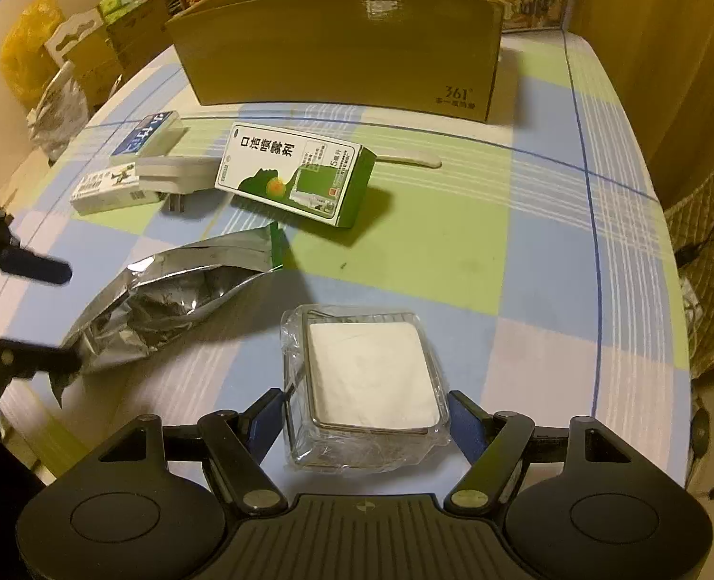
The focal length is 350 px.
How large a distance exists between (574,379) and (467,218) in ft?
0.43

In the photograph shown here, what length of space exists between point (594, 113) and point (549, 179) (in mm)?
164

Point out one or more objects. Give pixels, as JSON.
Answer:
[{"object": "clear plastic case", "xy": [366, 387]}]

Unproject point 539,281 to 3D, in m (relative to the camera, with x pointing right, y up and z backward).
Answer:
(0.119, 0.007, -0.211)

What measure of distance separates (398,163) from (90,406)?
30.4 centimetres

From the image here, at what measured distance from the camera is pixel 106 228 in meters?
0.28

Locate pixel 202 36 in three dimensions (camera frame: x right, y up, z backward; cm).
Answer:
(-15.6, 25.7, -26.4)

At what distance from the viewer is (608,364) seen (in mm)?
179

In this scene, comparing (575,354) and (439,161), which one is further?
(439,161)

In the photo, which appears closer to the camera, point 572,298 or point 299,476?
point 299,476

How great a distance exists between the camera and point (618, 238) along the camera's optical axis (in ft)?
0.73

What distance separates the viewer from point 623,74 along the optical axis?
42.0cm

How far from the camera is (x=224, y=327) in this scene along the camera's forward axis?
215 mm

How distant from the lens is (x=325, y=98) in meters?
0.32

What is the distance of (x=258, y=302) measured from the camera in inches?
8.72

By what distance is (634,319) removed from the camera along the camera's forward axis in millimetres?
190

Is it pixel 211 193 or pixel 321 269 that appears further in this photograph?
pixel 211 193
